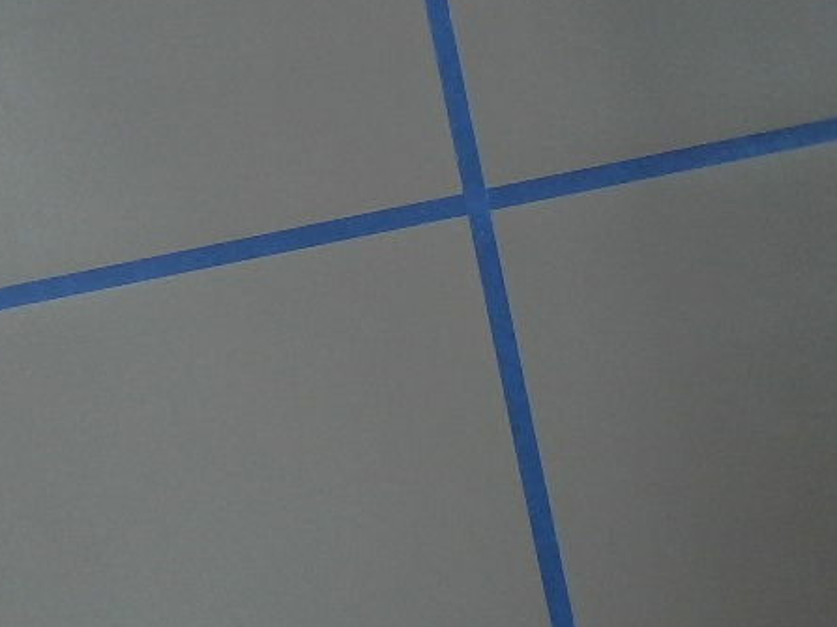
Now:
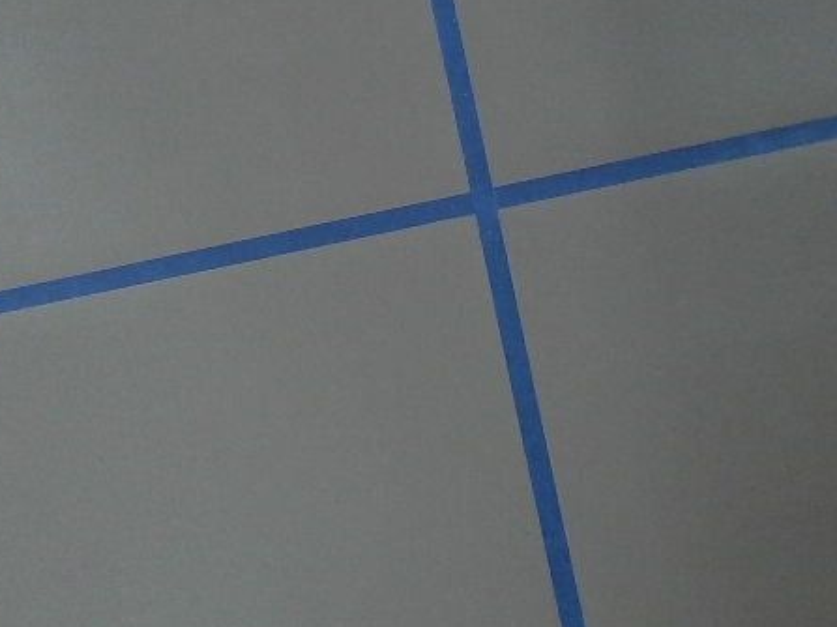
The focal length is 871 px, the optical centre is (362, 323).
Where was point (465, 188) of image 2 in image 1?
[458, 189]
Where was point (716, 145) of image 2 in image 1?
[707, 147]
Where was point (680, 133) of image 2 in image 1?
[672, 136]
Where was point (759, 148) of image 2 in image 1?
[750, 151]
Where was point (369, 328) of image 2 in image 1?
[362, 327]
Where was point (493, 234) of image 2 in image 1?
[486, 235]
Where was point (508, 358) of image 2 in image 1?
[500, 358]
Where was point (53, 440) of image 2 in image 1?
[47, 437]
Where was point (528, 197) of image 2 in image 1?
[521, 198]
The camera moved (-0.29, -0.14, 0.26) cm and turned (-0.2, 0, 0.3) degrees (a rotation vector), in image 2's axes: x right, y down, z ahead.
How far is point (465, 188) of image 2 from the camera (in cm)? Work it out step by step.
In image 1: (458, 189)
Lens distortion: small
Corrected for the turn = (458, 189) rotated by (0.2, 0, -0.3) degrees = (457, 185)
Disparity in x = 457 − 465 = -8 px, too small to triangulate
Estimated depth ≈ 38.4 cm
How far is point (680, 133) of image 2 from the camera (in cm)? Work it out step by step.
In image 1: (672, 136)
Lens distortion: small
Corrected for the turn = (672, 136) rotated by (0.2, 0, -0.3) degrees = (671, 131)
Disparity in x = 671 − 680 = -9 px, too small to triangulate
Estimated depth ≈ 37.8 cm
